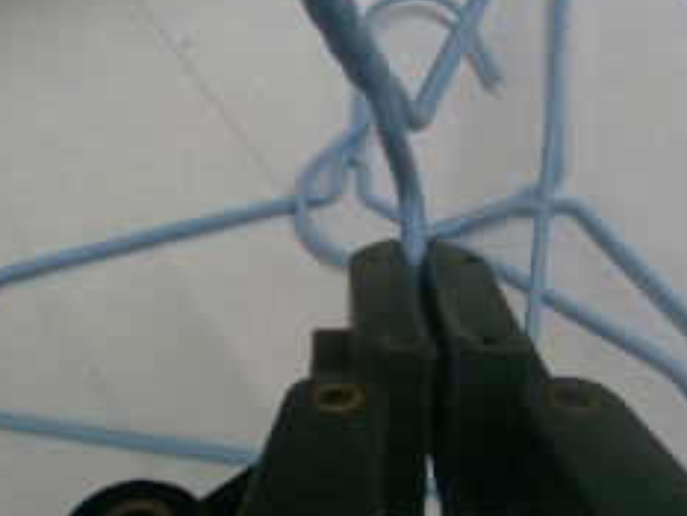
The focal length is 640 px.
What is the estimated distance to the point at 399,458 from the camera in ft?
0.251

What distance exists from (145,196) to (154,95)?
0.047m

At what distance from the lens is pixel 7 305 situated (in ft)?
0.755

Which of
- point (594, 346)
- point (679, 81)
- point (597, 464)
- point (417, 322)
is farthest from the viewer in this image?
point (679, 81)

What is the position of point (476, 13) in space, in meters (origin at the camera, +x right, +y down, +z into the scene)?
(0.057, -0.105, 0.274)

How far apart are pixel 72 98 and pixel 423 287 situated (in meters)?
0.220

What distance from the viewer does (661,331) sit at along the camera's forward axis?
0.727 ft

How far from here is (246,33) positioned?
0.276 metres

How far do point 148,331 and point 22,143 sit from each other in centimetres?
9.9

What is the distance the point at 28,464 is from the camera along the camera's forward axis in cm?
20.8

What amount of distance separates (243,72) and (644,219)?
0.169 m

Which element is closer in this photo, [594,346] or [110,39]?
[594,346]

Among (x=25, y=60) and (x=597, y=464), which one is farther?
(x=25, y=60)

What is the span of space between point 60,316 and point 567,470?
0.681 ft

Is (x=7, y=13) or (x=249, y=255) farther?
(x=7, y=13)

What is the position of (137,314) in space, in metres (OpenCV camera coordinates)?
(-0.073, 0.020, 0.228)

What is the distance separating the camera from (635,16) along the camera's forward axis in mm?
277

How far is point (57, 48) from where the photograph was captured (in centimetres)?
27.5

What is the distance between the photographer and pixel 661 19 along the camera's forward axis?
0.903 ft

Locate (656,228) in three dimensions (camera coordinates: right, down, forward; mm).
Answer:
(117, -11, 237)

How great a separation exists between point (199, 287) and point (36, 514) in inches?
3.49

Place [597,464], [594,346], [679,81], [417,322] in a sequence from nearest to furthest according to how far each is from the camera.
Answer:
[597,464] < [417,322] < [594,346] < [679,81]

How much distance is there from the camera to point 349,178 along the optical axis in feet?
0.814
